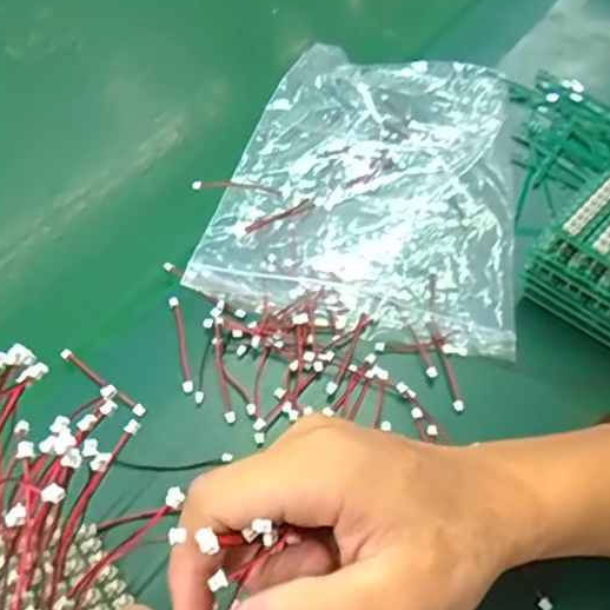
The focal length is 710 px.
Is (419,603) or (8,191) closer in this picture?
(419,603)

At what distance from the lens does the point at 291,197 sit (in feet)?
1.404

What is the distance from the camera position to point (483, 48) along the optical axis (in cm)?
79.7

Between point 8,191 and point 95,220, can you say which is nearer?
point 95,220

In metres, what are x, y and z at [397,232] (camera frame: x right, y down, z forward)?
(0.055, -0.043, 0.417)

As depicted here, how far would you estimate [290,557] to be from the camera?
0.772 ft

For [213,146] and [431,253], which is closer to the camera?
[431,253]

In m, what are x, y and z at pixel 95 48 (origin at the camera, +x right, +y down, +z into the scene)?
(-0.157, -0.193, 0.542)

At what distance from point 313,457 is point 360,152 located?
0.268m

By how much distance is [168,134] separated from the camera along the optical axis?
1.563 ft

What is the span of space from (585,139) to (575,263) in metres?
0.164

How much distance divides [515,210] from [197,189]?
19.5 centimetres

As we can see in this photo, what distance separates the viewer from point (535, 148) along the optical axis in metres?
0.471

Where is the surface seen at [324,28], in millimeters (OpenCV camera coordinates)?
(35, -492, 1254)

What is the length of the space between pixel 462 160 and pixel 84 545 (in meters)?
0.311

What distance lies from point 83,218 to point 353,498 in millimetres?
280

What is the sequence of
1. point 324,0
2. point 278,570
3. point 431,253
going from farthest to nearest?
point 324,0
point 431,253
point 278,570

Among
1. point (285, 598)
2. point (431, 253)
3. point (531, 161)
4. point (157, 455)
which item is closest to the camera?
point (285, 598)

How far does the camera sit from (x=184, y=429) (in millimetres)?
339

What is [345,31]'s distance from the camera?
1.243 metres

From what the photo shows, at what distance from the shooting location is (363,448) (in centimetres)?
22.7

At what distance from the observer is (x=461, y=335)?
376mm

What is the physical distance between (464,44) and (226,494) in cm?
71.9
